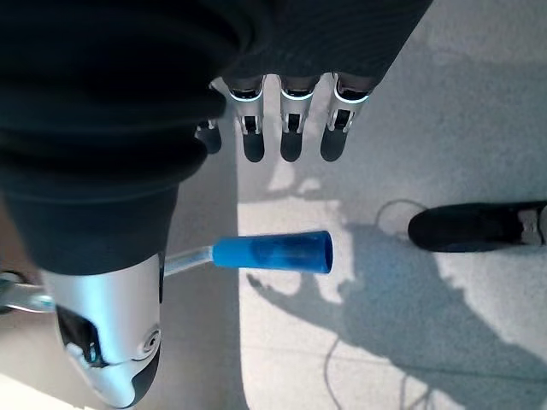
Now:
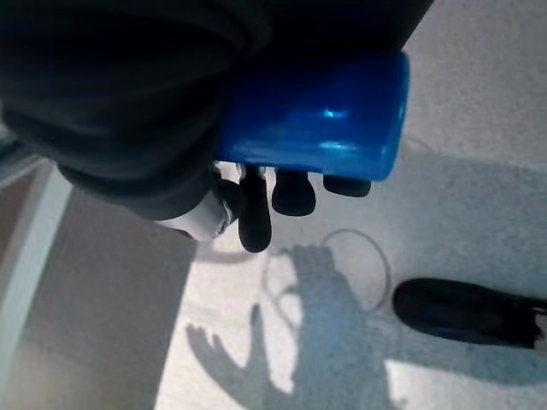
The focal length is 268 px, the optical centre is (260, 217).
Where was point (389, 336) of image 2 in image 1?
[411, 263]
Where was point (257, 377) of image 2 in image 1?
[312, 318]
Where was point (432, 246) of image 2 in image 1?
[434, 179]
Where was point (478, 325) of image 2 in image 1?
[482, 235]
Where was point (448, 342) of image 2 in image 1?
[463, 256]
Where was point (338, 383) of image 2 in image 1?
[378, 308]
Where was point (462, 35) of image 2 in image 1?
out of view
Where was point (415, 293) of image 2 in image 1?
[426, 222]
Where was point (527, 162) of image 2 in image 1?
[507, 82]
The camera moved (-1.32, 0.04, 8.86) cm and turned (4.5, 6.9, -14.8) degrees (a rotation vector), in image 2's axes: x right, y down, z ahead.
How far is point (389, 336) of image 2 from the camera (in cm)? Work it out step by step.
In image 1: (411, 263)
Lens distortion: small
Corrected for the turn = (411, 263) rotated by (-4.5, -6.9, 14.8) degrees = (356, 314)
Parallax in x = 356 − 389 = -33 px
Pixels from centre = 356 − 260 = 96 px
Depth = (focal length × move right − pixels from centre × move ahead) / parallax = (268 × (-1.32) − 96 × 8.86) / (-33) = (-353.76 − 850.56) / (-33) = -1204.32 / (-33) = 36.5 cm
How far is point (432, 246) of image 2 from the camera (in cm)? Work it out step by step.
In image 1: (434, 179)
Lens distortion: small
Corrected for the turn = (434, 179) rotated by (-4.5, -6.9, 14.8) degrees = (392, 240)
Parallax in x = 392 − 432 = -40 px
Pixels from centre = 392 − 260 = 132 px
Depth = (focal length × move right − pixels from centre × move ahead) / parallax = (268 × (-1.32) − 132 × 8.86) / (-40) = (-353.76 − 1169.52) / (-40) = -1523.28 / (-40) = 38.1 cm
